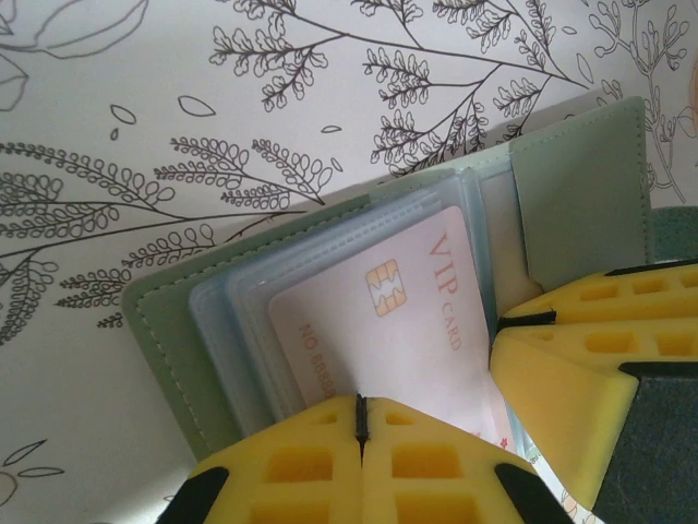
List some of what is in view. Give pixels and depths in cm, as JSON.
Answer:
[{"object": "pink card", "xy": [404, 317], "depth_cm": 10.0}, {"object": "card holder", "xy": [578, 186], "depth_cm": 12.9}]

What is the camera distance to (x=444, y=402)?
110 millimetres

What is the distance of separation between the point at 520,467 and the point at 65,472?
0.279ft

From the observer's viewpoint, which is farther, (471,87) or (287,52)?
(471,87)

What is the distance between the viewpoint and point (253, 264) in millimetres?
87

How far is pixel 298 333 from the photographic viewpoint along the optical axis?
88 mm

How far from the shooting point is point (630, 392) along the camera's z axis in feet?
0.266

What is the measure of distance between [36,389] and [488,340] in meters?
0.104

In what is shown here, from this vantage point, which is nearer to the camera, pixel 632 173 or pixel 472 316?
pixel 472 316

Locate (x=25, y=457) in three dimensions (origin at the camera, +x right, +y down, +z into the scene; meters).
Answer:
(-0.062, 0.037, 0.080)

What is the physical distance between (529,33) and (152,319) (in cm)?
12.4

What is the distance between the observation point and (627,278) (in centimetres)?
12.0

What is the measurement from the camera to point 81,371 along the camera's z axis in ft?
0.268

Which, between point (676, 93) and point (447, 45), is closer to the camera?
point (447, 45)

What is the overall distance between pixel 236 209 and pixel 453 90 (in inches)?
2.55

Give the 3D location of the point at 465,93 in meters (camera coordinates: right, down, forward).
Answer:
(0.030, -0.045, 0.113)

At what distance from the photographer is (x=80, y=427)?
0.083 metres

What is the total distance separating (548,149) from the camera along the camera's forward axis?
12.3cm
